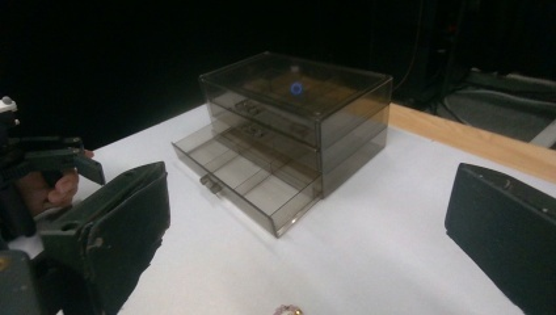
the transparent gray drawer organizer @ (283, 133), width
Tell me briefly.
Best guess: 22.5 cm.

